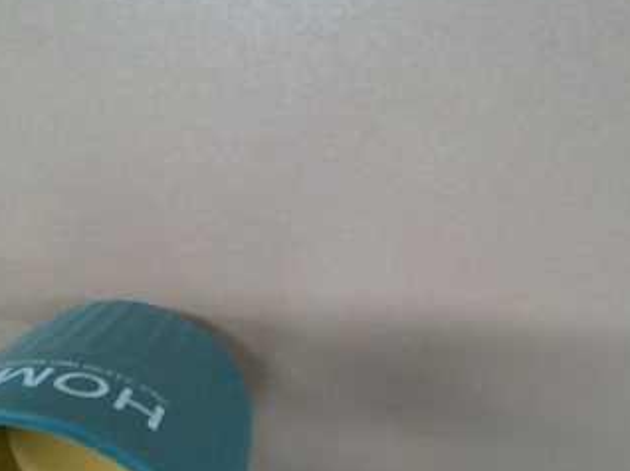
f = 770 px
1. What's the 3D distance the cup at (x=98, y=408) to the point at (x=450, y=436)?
about 13.5cm
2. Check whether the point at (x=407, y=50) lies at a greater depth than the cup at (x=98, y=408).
yes
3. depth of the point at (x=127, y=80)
about 23.0cm
